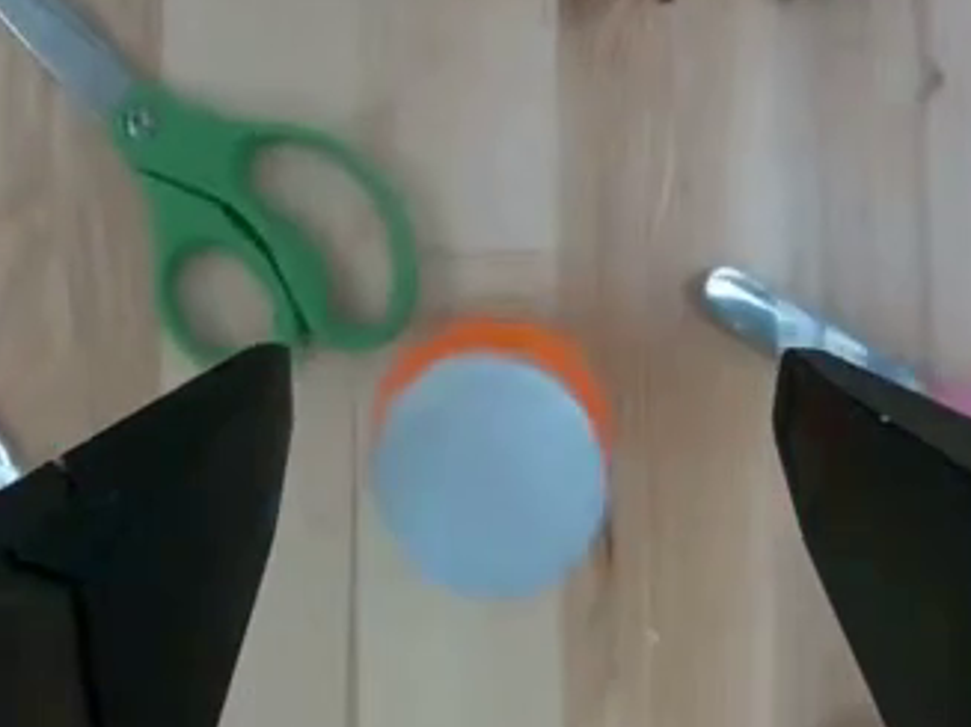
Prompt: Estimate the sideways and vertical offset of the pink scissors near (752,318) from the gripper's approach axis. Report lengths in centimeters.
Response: 5.2 cm to the right, 3.2 cm down

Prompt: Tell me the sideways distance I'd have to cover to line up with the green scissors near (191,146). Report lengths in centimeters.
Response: 6.6 cm to the left

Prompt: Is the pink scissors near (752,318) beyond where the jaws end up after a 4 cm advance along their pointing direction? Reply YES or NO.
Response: YES

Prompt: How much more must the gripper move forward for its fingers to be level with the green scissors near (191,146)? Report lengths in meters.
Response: 0.106 m

